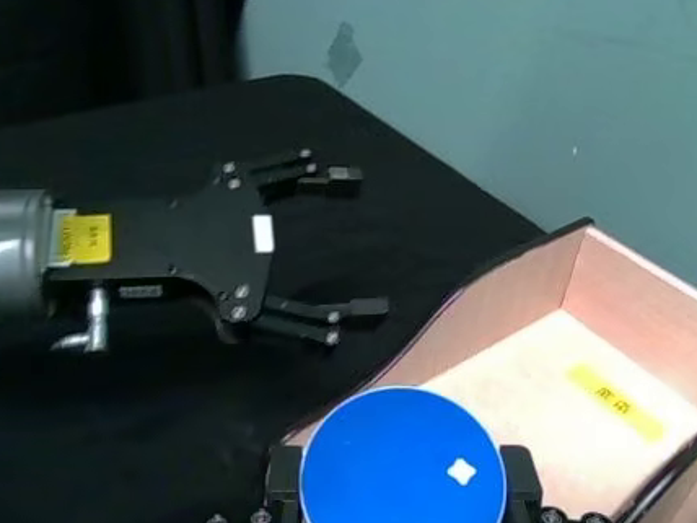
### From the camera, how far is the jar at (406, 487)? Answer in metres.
0.143 metres.

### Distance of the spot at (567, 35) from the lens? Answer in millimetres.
483 millimetres.

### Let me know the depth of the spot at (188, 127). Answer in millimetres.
691 millimetres.

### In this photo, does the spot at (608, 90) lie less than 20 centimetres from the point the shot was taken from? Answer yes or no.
No.

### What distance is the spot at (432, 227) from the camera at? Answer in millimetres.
554 millimetres.

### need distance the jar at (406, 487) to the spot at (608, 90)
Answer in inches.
16.1 inches.

